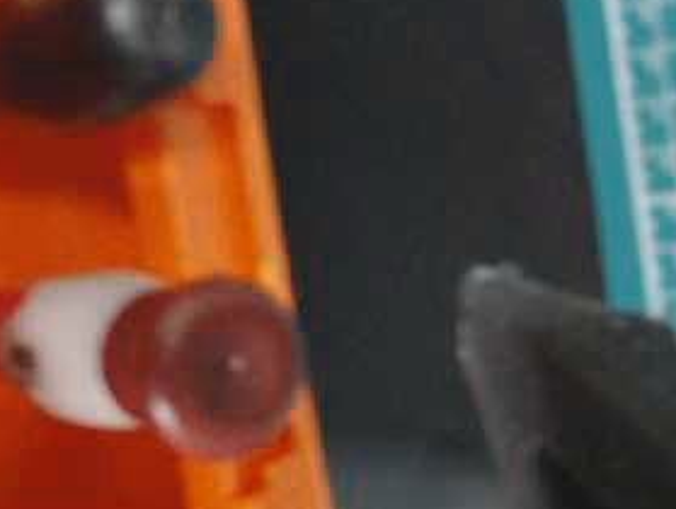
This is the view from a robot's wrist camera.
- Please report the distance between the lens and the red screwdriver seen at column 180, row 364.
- I'd estimate 15.4 cm.
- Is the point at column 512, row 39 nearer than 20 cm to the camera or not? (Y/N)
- N
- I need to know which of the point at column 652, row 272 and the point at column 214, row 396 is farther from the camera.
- That would be the point at column 652, row 272.
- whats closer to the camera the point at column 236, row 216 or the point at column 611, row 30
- Should be the point at column 236, row 216.
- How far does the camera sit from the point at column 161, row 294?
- Roughly 16.3 cm.
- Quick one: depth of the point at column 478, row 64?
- Roughly 34.2 cm.
